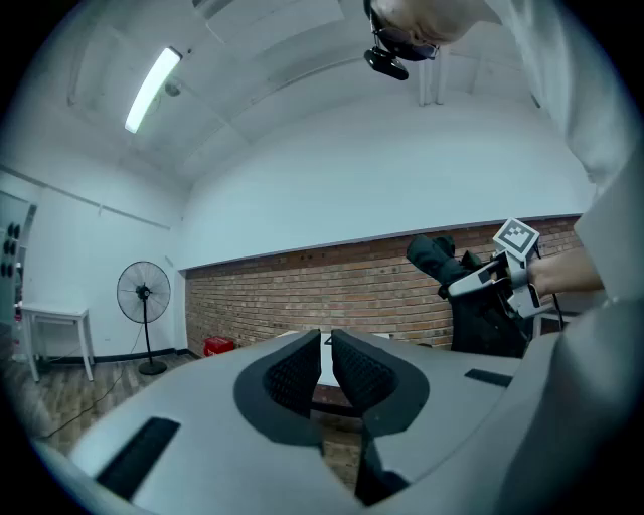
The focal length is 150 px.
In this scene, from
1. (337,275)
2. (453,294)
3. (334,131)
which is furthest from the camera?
(334,131)

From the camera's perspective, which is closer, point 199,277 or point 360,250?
point 360,250

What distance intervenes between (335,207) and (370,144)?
68.3 cm

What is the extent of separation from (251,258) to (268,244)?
25.6 cm

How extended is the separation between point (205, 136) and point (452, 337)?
3.394 meters

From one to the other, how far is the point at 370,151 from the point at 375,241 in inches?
30.52

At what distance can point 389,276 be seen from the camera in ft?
3.339

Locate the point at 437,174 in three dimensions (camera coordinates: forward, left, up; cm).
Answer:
(88.6, -84.1, 60.9)

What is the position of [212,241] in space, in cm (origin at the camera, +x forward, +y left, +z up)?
(158.7, 132.0, 18.0)

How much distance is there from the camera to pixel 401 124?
1.043 m

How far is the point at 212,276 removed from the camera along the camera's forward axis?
1.702 m

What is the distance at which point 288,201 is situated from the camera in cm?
127.4

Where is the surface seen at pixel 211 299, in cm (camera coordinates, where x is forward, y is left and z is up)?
(164.2, 140.9, -53.8)

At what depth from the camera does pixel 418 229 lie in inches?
35.01

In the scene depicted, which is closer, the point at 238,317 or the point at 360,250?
the point at 360,250

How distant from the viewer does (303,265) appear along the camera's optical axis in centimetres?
127.3

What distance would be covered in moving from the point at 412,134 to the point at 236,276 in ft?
7.245

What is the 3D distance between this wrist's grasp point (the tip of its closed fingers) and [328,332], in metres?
1.108

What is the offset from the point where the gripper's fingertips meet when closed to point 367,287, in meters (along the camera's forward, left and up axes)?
(0.947, -0.313, -0.165)

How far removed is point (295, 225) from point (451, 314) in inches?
52.03

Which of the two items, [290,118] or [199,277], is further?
[199,277]

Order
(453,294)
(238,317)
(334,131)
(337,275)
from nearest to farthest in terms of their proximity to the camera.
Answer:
(453,294) < (337,275) < (334,131) < (238,317)

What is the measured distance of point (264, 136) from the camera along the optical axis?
167.0 centimetres

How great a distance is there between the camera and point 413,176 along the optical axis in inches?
37.28

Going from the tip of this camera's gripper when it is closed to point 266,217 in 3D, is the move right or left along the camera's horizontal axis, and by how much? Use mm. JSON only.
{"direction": "left", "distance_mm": 533}

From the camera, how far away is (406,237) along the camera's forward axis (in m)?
1.023

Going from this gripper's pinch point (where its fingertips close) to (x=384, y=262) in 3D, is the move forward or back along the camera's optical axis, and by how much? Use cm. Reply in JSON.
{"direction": "forward", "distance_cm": 93.8}
